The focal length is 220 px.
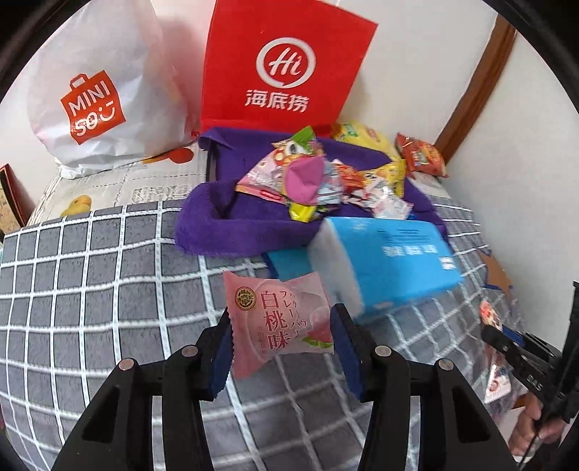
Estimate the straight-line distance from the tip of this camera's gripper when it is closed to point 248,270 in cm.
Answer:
7.9

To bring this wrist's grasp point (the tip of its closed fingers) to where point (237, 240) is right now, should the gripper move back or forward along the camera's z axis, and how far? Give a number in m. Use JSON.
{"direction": "forward", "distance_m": 0.057}

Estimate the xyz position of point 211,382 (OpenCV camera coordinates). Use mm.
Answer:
(-25, 43, 63)

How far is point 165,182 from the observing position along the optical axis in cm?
24.7

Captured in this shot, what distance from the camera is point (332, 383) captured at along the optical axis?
156mm

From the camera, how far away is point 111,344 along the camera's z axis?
0.126 metres

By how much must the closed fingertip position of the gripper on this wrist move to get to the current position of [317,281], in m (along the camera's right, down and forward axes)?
(0.020, -0.016, 0.005)

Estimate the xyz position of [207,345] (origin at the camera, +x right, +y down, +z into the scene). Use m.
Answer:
(-0.030, 0.036, 0.077)

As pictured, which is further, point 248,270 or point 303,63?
point 303,63

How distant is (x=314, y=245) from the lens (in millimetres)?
211

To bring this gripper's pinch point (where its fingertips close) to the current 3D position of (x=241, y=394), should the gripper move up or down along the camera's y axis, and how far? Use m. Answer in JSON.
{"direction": "down", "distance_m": 0.069}

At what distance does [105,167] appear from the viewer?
0.774ft

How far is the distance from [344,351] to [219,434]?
11.6cm

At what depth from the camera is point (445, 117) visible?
1.495ft

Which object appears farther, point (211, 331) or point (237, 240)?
point (237, 240)

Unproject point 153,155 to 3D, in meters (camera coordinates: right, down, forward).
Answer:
(-0.200, -0.147, 0.273)

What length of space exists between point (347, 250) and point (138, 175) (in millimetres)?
281

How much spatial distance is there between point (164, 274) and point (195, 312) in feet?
0.149

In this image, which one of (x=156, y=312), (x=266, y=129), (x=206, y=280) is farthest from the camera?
(x=266, y=129)

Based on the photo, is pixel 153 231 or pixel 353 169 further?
pixel 353 169

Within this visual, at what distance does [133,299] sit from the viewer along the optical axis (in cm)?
15.3

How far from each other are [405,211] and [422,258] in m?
0.117

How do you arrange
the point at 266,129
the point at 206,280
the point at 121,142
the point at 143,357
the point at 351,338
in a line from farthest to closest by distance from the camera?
the point at 266,129 > the point at 121,142 > the point at 206,280 > the point at 143,357 > the point at 351,338

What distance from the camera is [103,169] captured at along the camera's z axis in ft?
0.773

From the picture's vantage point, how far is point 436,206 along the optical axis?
37.4cm

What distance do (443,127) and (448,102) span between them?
0.097m

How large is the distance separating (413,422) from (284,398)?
0.128 m
